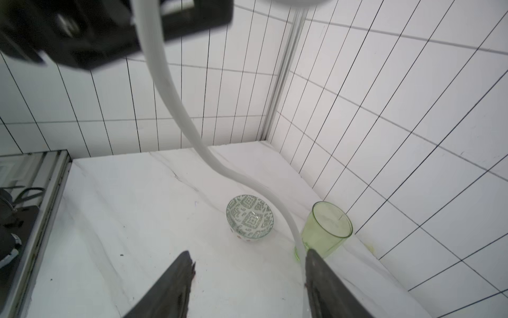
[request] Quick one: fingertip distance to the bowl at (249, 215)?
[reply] roughly 39.0 cm
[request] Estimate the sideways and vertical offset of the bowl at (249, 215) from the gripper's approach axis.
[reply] right: 0.2 cm; down: 25.1 cm
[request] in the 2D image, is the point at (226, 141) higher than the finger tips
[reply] yes
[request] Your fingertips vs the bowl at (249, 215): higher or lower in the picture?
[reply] lower
